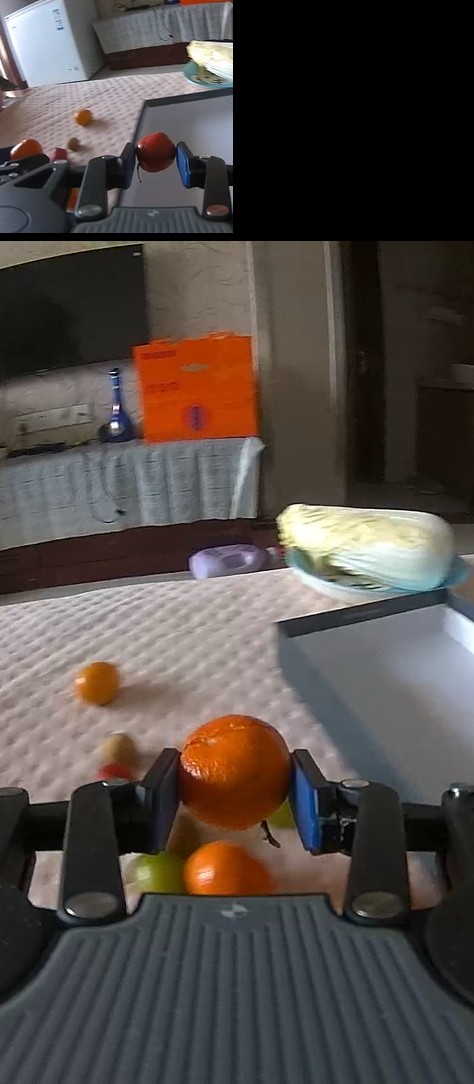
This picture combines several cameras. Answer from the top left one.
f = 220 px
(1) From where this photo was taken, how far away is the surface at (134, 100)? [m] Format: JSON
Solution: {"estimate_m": 0.485}
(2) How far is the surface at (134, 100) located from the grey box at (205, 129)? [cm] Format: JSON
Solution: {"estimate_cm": 19.6}
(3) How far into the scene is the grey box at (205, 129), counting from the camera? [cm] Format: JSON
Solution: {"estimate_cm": 32.6}
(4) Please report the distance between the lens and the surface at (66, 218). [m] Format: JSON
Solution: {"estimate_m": 0.057}
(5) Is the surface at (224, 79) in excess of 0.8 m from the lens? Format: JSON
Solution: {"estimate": false}
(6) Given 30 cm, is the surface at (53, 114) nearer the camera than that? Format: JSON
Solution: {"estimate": false}
